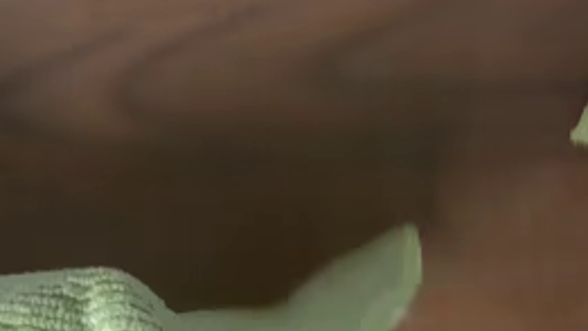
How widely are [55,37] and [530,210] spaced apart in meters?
0.269

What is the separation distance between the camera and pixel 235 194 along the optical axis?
0.351 meters

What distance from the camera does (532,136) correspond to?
1.073 feet

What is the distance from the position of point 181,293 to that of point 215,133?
81 millimetres

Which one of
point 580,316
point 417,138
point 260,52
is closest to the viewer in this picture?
point 580,316

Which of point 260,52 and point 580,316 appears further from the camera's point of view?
point 260,52

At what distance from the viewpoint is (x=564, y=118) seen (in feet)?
1.071

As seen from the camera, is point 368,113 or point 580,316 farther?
point 368,113

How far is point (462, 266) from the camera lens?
316mm

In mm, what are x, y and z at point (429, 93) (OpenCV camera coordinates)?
(57, -32, 345)

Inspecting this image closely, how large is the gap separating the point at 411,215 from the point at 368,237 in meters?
0.020

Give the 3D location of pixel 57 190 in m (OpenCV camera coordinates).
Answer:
(-0.127, 0.013, 0.378)

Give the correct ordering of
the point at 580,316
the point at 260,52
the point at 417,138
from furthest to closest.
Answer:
1. the point at 260,52
2. the point at 417,138
3. the point at 580,316

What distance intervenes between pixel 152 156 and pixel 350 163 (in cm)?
10.0

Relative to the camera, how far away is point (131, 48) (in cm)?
39.7

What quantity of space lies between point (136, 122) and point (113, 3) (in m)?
0.081

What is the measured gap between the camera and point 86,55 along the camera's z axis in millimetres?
404

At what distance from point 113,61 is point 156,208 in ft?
0.306

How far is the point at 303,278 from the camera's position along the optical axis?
329mm

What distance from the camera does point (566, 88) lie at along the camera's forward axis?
1.083ft

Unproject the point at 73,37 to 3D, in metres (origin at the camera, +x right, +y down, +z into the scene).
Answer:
(-0.128, -0.075, 0.411)

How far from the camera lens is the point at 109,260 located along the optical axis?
0.356m

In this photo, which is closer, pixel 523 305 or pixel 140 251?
pixel 523 305
